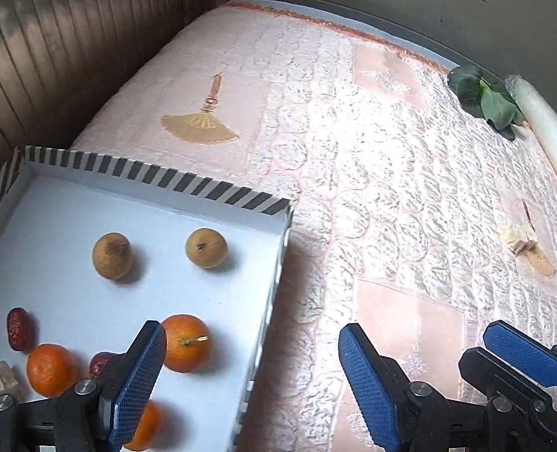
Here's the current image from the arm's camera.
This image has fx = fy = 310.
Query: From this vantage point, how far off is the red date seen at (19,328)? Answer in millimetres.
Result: 130
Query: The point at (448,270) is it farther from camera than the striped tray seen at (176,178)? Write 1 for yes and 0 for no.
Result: 1
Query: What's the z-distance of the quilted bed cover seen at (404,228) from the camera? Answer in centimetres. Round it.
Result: 23
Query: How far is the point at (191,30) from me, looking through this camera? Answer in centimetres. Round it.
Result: 36
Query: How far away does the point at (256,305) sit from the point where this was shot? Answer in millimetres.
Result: 181
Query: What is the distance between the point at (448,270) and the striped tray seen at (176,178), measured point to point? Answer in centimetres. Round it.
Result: 22
